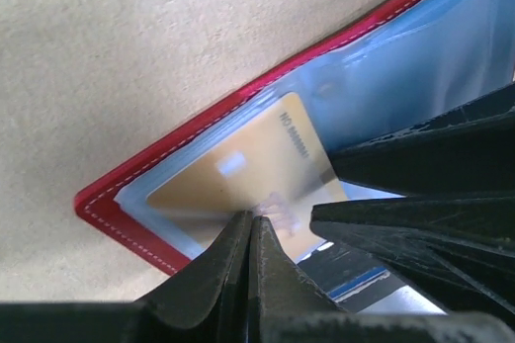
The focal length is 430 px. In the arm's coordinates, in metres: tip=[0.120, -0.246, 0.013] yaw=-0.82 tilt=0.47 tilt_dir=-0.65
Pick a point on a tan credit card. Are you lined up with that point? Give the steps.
Tan credit card: pixel (266, 174)
Where the gripper would land: (239, 200)
Offset right in the picture ≈ 0.008 m
Offset up in the picture ≈ 0.016 m
Picture right, in the arm's axes = (cos(yaw), sin(yaw)) = (cos(-0.82), sin(-0.82)) = (0.682, -0.731)
Picture up, in the arm's axes = (-sin(yaw), cos(yaw)) = (0.731, 0.682)
Move = offset right · picture right + offset up · picture up = 0.008 · (0.682, -0.731) + 0.016 · (0.731, 0.682) = (0.017, 0.005) m
Target = tip + move = (0.120, -0.246) + (0.017, 0.005) = (0.137, -0.241) m
Length of the move = √(0.017² + 0.005²) = 0.018 m
Lined up (within 0.02 m)? 0.018 < 0.02, so yes
